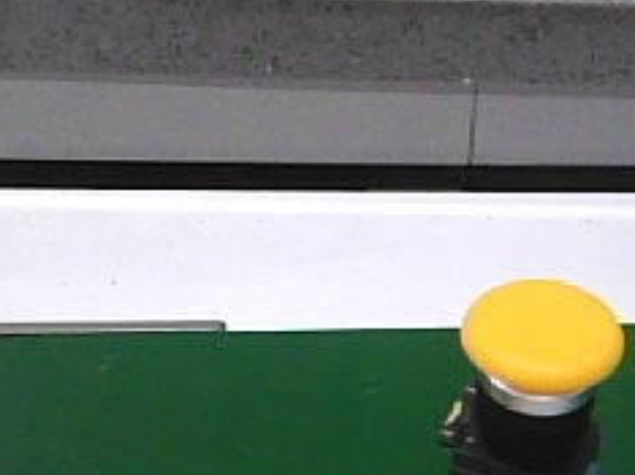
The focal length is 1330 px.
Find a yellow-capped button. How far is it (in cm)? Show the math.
Location: (541, 335)
Opposite edges: (462, 337), (622, 337)
Size in pixels = 622 - 462 = 160 px
Real size ≈ 3.6 cm
Distance = focal length × real size / size in pixels = 1330 × 3.6 / 160 = 29.9 cm
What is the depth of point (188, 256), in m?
0.559
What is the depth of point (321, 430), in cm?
38.9
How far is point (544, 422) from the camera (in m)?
0.308
